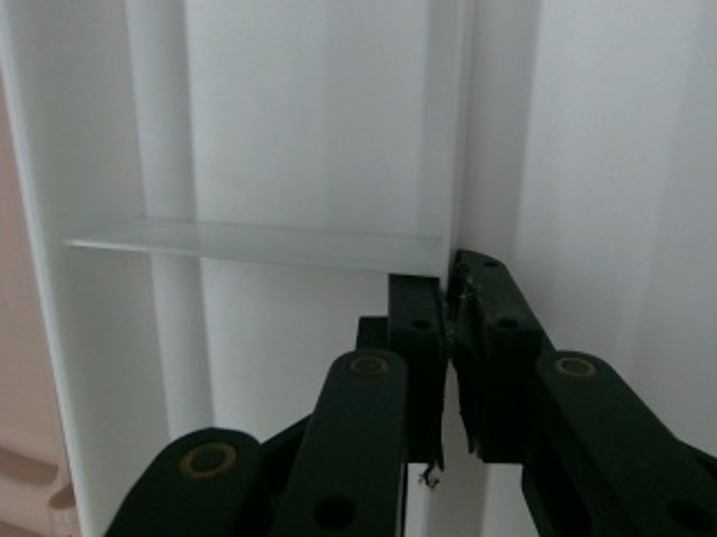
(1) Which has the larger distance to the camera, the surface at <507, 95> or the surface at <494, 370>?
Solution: The surface at <507, 95>.
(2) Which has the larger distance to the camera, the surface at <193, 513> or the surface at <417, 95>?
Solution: The surface at <417, 95>.
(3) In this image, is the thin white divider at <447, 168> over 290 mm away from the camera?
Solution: No.
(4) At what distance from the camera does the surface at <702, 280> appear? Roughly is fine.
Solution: ~132 mm.
